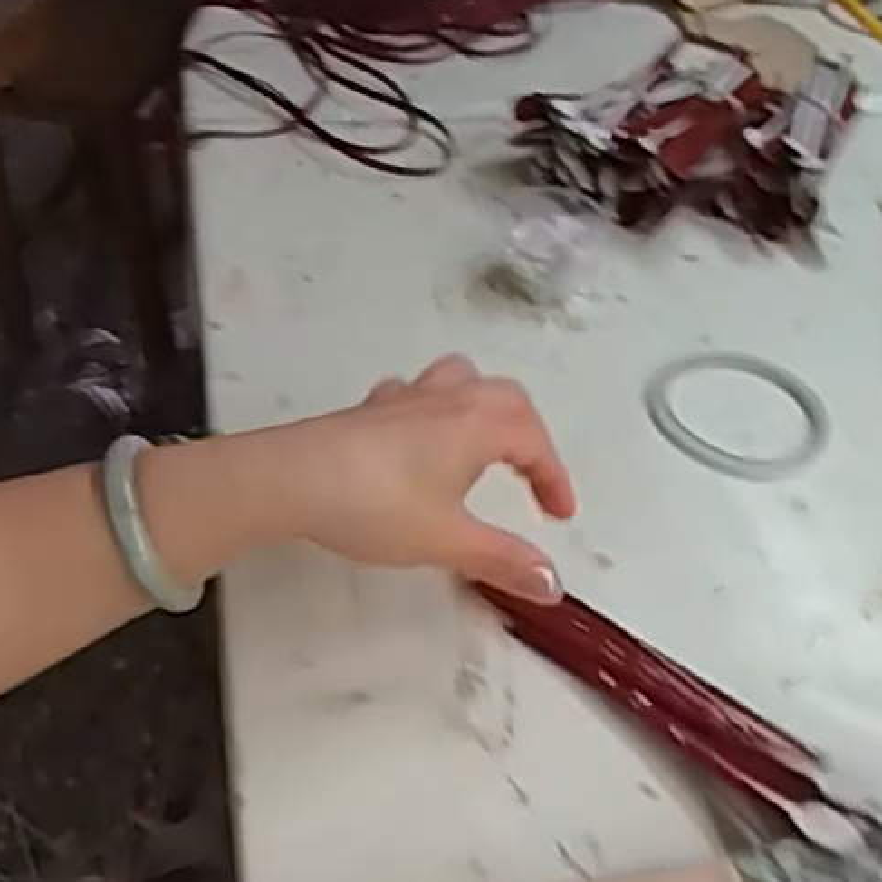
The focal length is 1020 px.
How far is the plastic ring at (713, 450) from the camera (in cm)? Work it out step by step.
Opposite edges: (648, 378), (824, 447)
True size ≈ 10.2 cm
Size in pixels = √((824 - 648)² + (447 - 378)²) = 189 px
Depth = focal length × true size / size in pixels = 1020 × 10.2 / 189 = 55.0 cm
